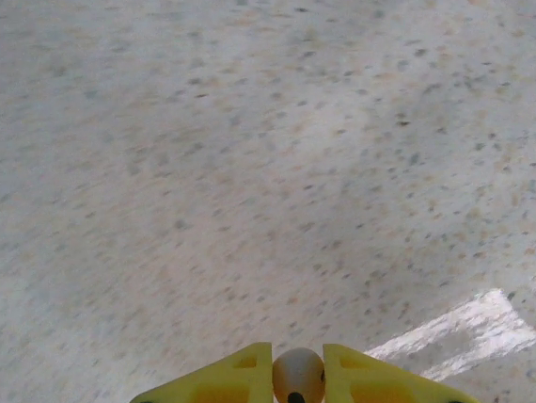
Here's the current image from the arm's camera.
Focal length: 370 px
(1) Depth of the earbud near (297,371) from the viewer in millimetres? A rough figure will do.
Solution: 91 mm.
